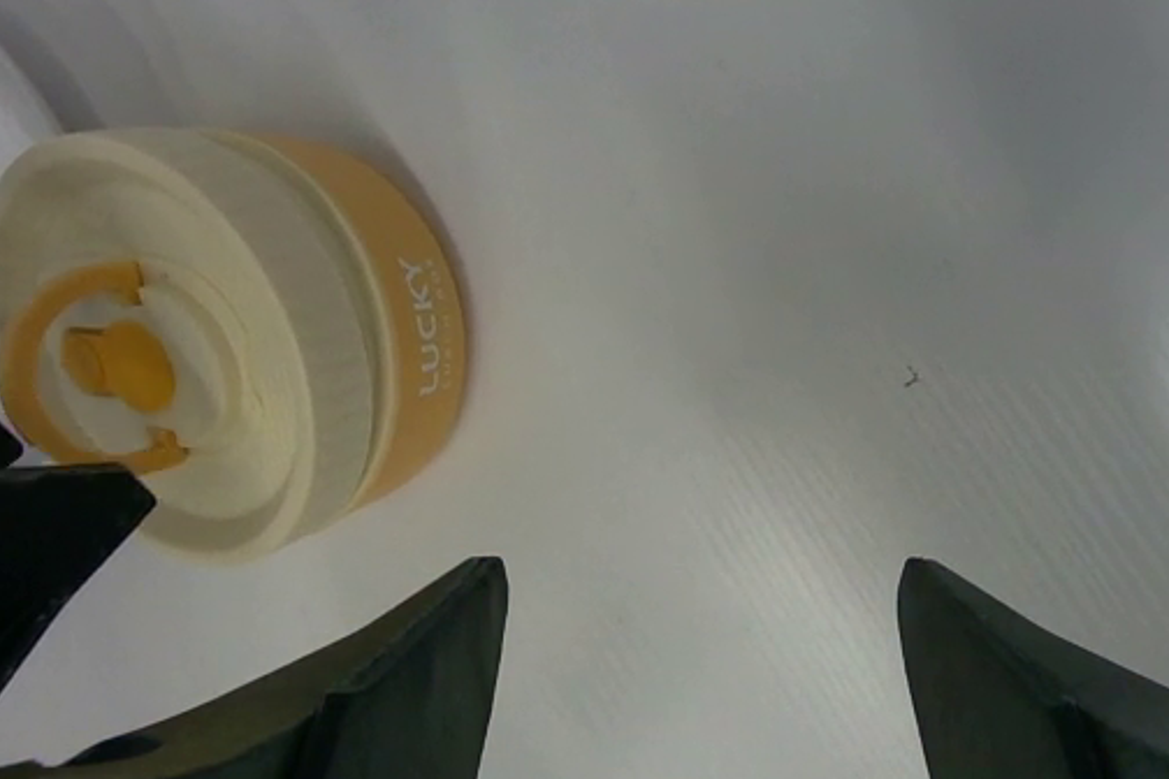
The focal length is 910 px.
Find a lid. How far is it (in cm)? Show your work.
Pixel: (172, 302)
Opposite edges: (138, 132), (223, 557)
Size in pixels = √((223 − 138)² + (557 − 132)²) = 433 px
True size ≈ 11.0 cm
Distance from the camera = focal length × true size ÷ size in pixels = 910 × 11.0 ÷ 433 = 23.1 cm
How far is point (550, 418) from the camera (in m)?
0.27
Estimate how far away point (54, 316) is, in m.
0.24
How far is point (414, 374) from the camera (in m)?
0.25
